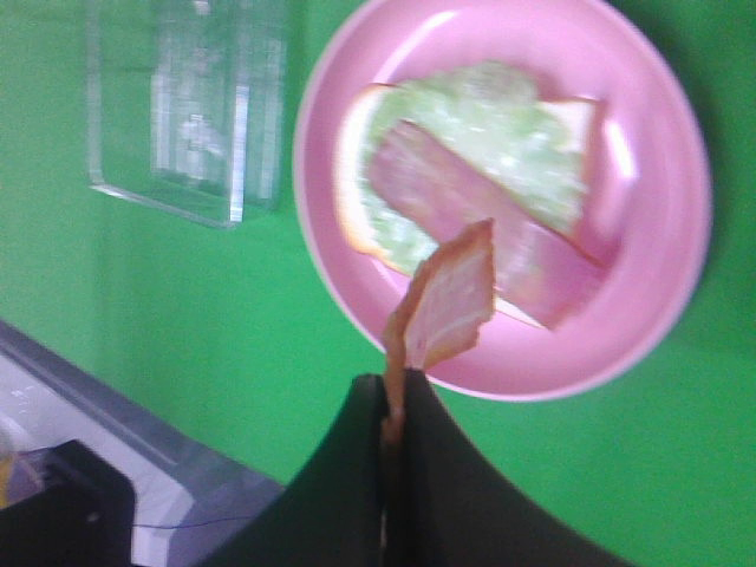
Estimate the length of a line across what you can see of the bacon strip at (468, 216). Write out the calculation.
True span ≈ 12.7 cm
Edges: (380, 146), (581, 305)
Apparent span = √((581 - 380)² + (305 - 146)²) = 256 px
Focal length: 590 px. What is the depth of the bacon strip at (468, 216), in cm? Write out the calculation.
Distance = focal length × true span / apparent span = 590 × 12.7 / 256 = 29.3 cm
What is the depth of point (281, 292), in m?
0.404
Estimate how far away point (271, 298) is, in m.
0.410
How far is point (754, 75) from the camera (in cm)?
25.0
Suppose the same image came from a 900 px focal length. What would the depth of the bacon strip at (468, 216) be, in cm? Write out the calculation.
Distance = focal length × true span / apparent span = 900 × 12.7 / 256 = 44.6 cm
